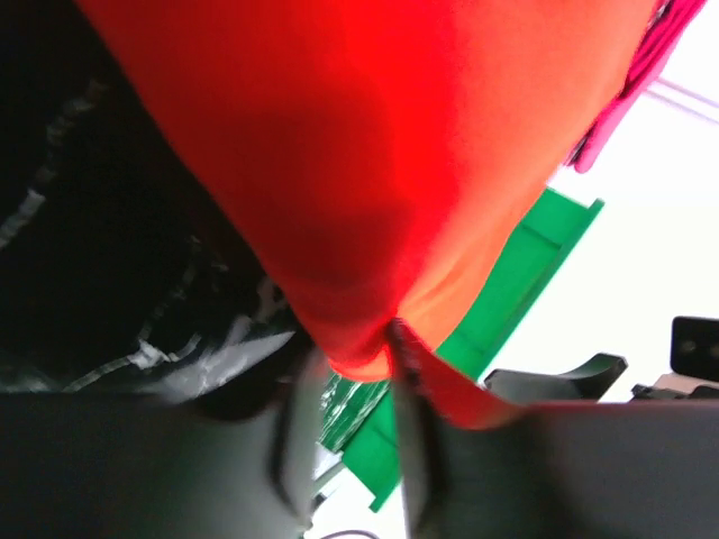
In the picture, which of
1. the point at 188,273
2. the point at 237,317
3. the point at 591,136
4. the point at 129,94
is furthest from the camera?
the point at 591,136

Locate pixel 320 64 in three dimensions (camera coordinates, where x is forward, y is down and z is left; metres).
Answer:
(0.062, -0.030, 0.006)

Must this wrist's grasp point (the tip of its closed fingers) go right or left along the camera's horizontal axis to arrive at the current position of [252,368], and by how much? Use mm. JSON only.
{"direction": "left", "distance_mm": 23}

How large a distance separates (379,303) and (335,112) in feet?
0.193

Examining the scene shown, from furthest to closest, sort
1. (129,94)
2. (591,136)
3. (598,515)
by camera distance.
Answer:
1. (591,136)
2. (129,94)
3. (598,515)

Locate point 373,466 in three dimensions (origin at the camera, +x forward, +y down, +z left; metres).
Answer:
(0.423, 0.187, -0.012)

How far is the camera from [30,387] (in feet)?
0.224

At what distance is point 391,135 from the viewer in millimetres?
79

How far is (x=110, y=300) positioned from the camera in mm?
71

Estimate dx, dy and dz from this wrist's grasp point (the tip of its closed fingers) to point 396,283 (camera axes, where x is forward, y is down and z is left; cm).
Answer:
(-3.5, -1.7, -1.1)

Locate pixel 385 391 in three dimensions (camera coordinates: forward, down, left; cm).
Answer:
(42.7, 11.5, -2.4)

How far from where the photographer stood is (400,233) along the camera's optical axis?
0.325 ft

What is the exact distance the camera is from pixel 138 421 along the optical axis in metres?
0.033

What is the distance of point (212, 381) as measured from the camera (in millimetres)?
118

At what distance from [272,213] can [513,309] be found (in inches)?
14.93

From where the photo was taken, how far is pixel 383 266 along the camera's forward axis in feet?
0.342

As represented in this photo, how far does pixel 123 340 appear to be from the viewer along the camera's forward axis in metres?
0.079

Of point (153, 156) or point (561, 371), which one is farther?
point (561, 371)

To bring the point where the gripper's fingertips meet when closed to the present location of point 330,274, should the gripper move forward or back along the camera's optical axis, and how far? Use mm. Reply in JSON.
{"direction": "back", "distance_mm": 53}

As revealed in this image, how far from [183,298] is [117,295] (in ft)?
0.051

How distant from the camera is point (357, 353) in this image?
0.426 ft

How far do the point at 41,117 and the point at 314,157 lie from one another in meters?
0.037

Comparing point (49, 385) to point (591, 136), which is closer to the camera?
point (49, 385)

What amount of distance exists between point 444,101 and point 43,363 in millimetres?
82

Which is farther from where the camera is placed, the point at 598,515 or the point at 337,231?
the point at 337,231

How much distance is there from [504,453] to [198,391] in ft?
0.307

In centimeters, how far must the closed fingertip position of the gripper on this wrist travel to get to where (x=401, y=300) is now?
3.1
